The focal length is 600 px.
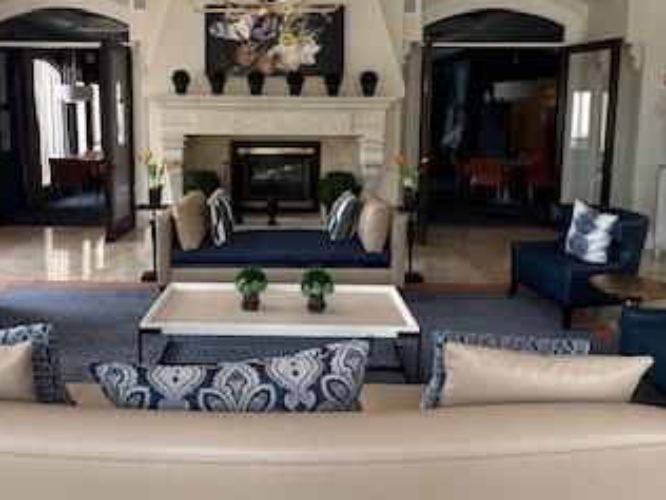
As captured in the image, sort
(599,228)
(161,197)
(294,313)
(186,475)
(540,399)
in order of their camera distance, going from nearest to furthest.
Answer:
(186,475) < (540,399) < (294,313) < (599,228) < (161,197)

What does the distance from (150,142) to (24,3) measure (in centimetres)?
269

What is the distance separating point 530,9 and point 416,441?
7.18m

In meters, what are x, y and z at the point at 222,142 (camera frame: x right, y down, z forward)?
(-1.24, -1.21, 6.45)

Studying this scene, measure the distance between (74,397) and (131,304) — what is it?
2.41 meters

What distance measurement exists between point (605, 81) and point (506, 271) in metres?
2.72

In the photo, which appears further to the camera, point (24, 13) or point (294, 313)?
point (24, 13)

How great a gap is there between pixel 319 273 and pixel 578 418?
7.29ft

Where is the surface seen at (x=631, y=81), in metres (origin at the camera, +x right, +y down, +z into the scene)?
(3.25, -1.88, 6.67)

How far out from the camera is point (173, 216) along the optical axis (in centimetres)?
454

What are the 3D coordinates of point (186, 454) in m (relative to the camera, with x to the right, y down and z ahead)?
(-0.32, 0.43, 1.31)

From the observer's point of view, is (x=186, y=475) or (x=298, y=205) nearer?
(x=186, y=475)

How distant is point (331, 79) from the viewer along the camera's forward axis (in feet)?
19.7

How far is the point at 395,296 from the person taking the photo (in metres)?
3.73

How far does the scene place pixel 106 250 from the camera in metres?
6.15

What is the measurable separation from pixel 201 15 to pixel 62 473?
5.44 m

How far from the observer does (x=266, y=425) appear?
1370mm

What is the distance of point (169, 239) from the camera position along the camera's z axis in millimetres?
4546

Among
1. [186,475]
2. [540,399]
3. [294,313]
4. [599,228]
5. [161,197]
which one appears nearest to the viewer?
[186,475]

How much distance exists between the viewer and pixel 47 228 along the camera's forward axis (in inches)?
282

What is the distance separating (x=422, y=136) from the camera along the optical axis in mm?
6500

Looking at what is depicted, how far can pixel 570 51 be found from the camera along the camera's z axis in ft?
23.7

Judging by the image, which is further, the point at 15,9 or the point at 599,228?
the point at 15,9
